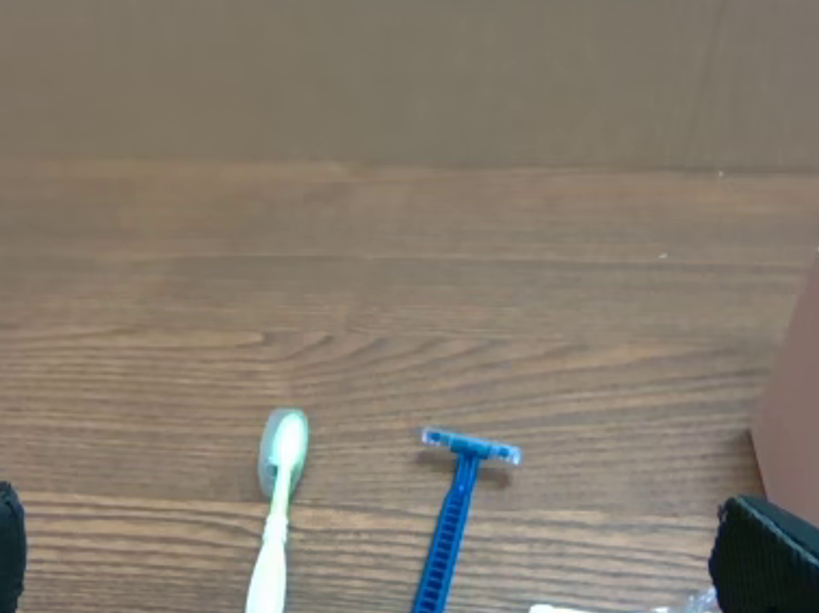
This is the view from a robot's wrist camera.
Would shifting the gripper to the left, as the camera sees it, shrink its sideways misalignment with the blue razor at (471, 449)?
a) no b) yes
a) no
Taking error as where the robot ended minus where it should be, in image x increasing rightward: if it should be at the blue razor at (471, 449) but ended at the toothbrush handle at (269, 572), is the error positive or negative?
a) negative b) positive
a) negative
Is the right half of the image free of the toothbrush handle at (269, 572)?
a) yes b) no
a) yes
